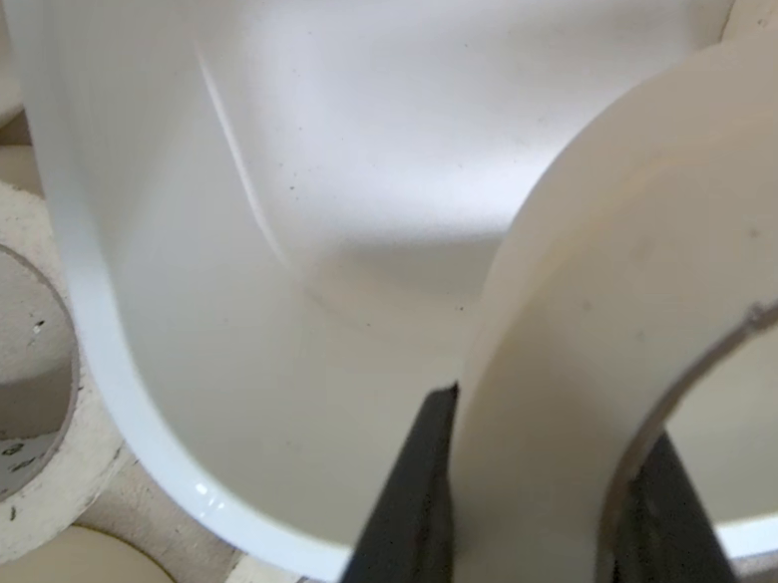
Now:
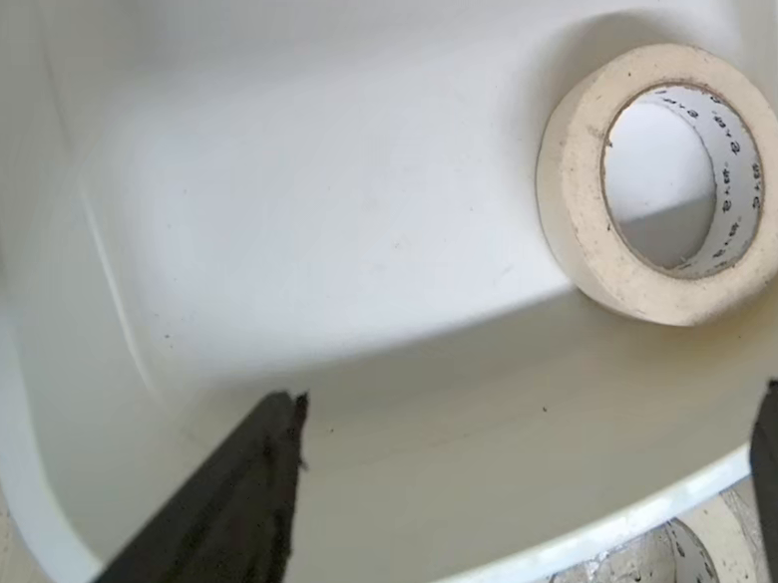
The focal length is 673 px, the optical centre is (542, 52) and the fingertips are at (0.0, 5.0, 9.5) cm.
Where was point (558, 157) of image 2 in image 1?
[753, 38]
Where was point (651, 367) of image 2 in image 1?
out of view
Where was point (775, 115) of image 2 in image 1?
out of view
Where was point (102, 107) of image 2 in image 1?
out of view
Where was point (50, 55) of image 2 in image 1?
out of view
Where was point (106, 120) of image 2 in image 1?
out of view
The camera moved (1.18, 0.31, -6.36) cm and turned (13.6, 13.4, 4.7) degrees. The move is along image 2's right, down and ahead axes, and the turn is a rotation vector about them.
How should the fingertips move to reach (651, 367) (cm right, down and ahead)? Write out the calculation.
Match in image 1: out of view, so can't triangulate
Depth by eye ≈ 28.4 cm
Right of the camera ≈ 4.6 cm
Down from the camera ≈ 12.5 cm
From the fingertips = (right, down, depth) - fingertips = (4.6, 12.5, 28.4) - (0.0, 5.0, 9.5) = (4.6, 7.5, 18.9) cm
Between the fingers? no
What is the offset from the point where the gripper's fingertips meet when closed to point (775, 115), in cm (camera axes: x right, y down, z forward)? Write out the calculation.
Match in image 1: out of view, so can't triangulate
Depth by eye ≈ 33.6 cm
Right of the camera ≈ 11.7 cm
Down from the camera ≈ 2.9 cm
From the fingertips = (right, down, depth) - fingertips = (11.7, 2.9, 33.6) - (0.0, 5.0, 9.5) = (11.7, -2.1, 24.1) cm
Between the fingers? no
